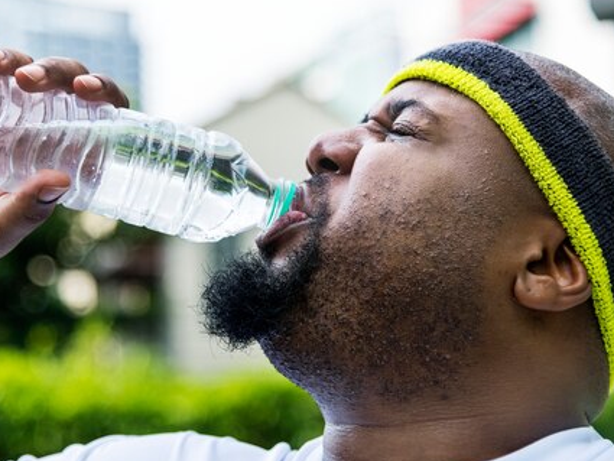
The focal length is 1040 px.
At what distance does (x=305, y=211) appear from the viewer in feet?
5.93

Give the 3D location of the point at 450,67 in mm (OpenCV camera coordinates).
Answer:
(248, -284, 1824)

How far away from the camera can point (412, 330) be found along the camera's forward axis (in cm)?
164

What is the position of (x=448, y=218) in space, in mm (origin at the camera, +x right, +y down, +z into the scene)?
(224, -18, 1672)

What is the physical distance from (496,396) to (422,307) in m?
0.19

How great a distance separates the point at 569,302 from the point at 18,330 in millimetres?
12945

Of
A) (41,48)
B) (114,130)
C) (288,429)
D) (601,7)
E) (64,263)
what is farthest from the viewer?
(41,48)

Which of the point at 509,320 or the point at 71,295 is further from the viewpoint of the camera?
the point at 71,295

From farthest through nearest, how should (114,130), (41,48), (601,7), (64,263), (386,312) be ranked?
(41,48), (64,263), (601,7), (114,130), (386,312)

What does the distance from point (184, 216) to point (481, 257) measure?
73cm

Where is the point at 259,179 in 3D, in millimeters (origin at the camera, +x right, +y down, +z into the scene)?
(-94, -100, 2065)

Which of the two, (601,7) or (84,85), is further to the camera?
(601,7)

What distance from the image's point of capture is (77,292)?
14.7 m

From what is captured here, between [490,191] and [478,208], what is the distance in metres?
0.04

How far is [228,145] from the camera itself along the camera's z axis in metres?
2.14

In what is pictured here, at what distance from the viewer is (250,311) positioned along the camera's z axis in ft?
5.60

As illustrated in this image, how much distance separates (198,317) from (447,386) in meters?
0.48

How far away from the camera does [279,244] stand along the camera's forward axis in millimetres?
1772

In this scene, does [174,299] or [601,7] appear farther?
[174,299]

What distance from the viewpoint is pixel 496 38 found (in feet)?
35.4

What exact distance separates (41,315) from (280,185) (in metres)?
12.7

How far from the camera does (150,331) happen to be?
53.2 feet

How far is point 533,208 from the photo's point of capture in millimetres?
1694
